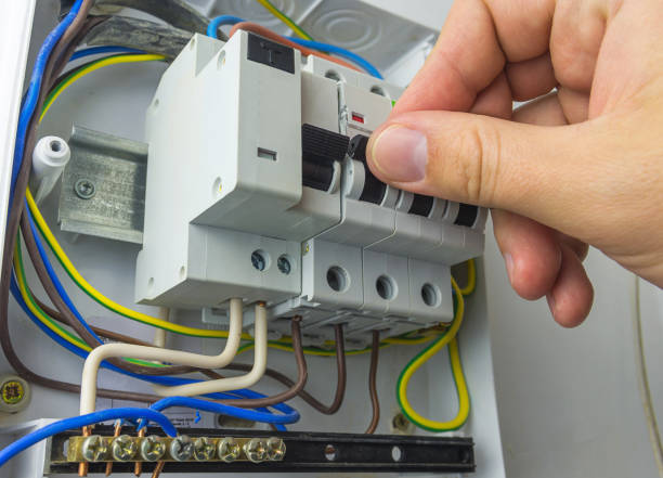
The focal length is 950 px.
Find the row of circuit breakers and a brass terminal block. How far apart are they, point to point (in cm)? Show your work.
Row of circuit breakers: at (288, 197), depth: about 28.4 cm
Brass terminal block: at (173, 450), depth: about 27.0 cm
Gap in the image plane: about 7.9 cm
Depth gap = 28.4 - 27.0 = 1.4 cm
Straight-line distance = sqrt(gap in the image plane^2 + depth gap^2) = sqrt(7.9^2 + 1.4^2) = 8.0 cm
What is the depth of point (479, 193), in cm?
28.6
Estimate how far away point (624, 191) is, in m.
0.264
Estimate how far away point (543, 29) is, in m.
0.340
